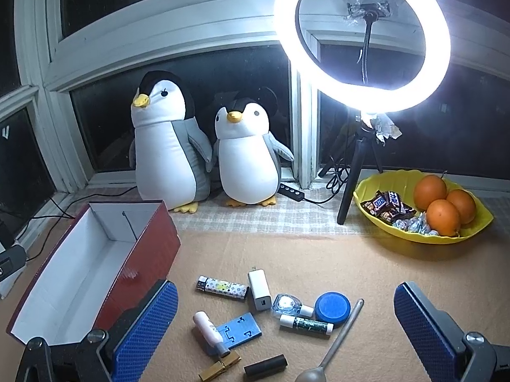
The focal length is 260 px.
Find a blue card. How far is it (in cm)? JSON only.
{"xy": [238, 331], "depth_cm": 31.2}
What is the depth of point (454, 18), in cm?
31.7
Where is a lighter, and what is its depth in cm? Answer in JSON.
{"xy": [222, 287], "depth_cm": 36.5}
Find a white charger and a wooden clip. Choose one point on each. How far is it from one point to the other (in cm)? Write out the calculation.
White charger: at (259, 290), depth: about 33.5 cm
Wooden clip: at (218, 366), depth: about 26.5 cm
Gap across the image: about 9.5 cm
Depth gap = 33.5 - 26.5 = 7.0 cm
Straight-line distance = sqrt(gap across the image^2 + depth gap^2) = sqrt(9.5^2 + 7.0^2) = 11.8 cm
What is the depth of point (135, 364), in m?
0.07
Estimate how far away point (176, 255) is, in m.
0.43
